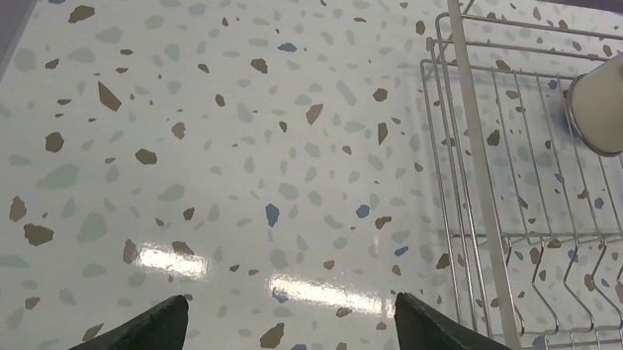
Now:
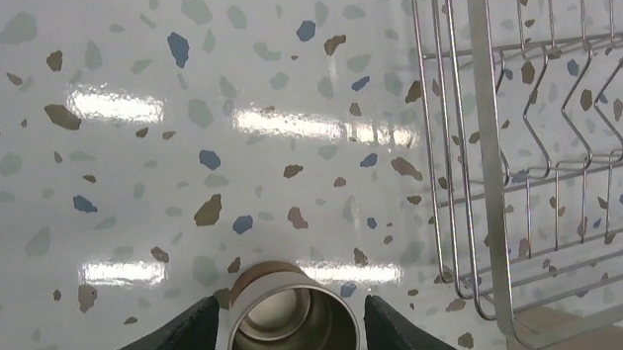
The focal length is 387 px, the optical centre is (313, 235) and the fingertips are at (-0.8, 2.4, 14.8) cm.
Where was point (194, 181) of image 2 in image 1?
[265, 310]
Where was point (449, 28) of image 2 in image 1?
[469, 218]
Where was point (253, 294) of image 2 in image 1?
out of view
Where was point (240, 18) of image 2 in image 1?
[317, 198]
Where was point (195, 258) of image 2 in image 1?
out of view
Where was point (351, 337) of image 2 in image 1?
out of view
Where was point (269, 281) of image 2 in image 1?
out of view
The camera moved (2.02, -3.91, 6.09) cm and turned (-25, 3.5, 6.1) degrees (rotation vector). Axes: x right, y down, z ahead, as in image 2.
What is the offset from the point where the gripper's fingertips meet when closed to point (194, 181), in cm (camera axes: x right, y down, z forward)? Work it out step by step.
Same point in image 1: (265, 310)
Lens distortion: small
Corrected for the turn = (265, 310) rotated by (25, -3.5, -6.1) degrees = (239, 145)
Parallax in x = 239 - 194 = 45 px
Pixels from centre = 239 - 313 = -74 px
Depth = (focal length * move right - pixels from centre * move ahead) / parallax = (387 * 2.02 - (-74) * 6.09) / 45 = (781.74 - (-450.66)) / 45 = 1232.4 / 45 = 27.4 cm
Right of the camera = (x - centre x) * depth / focal length = (194 - 313) * 27.4 / 387 = -8.4 cm
Down from the camera = (y - centre y) * depth / focal length = (181 - 235) * 27.4 / 387 = -3.8 cm
Offset = (right, down, depth) - fingertips = (-8.4, -3.8, 27.4) - (-0.8, 2.4, 14.8) = (-7.6, -6.2, 12.6) cm
Would closing now pinch that exact spot? no
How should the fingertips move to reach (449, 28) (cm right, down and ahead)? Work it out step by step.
Same point in image 1: (469, 218)
Lens distortion: small, but there's too little parallax to triangulate reliably
Estimated depth ~ 25.6 cm
Right of the camera ~ 9.1 cm
Down from the camera ~ -13.9 cm
Offset = (right, down, depth) - fingertips = (9.1, -13.9, 25.6) - (-0.8, 2.4, 14.8) = (9.9, -16.3, 10.8) cm
Would closing now pinch that exact spot? no
